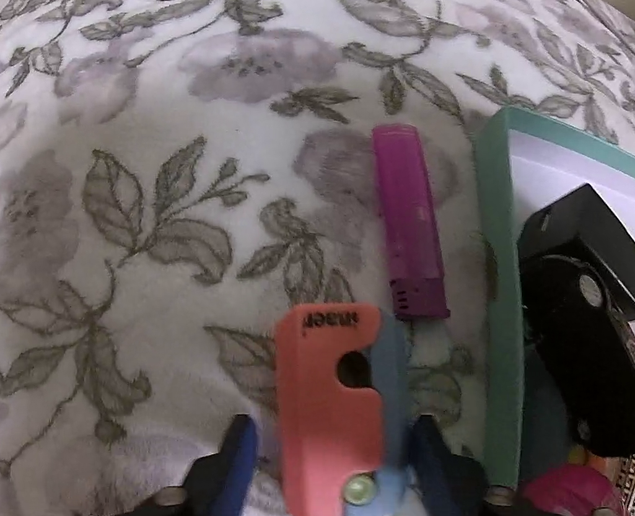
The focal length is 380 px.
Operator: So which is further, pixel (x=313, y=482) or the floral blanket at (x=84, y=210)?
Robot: The floral blanket at (x=84, y=210).
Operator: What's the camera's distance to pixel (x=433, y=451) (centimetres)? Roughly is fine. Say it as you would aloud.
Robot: Nine centimetres.
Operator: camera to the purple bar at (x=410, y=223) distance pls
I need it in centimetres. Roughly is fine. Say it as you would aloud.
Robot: Fourteen centimetres.
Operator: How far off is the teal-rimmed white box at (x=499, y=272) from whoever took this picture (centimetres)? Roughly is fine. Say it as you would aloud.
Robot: Thirteen centimetres.
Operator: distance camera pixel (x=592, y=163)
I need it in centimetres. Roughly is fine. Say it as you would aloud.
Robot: Fifteen centimetres.
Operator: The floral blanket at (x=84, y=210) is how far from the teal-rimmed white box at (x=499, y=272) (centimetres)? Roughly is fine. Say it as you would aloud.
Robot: Sixteen centimetres.
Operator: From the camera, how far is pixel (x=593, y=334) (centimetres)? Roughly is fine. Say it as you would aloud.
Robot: Nine centimetres.
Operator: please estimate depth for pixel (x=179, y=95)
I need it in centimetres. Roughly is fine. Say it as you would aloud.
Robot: Sixteen centimetres.
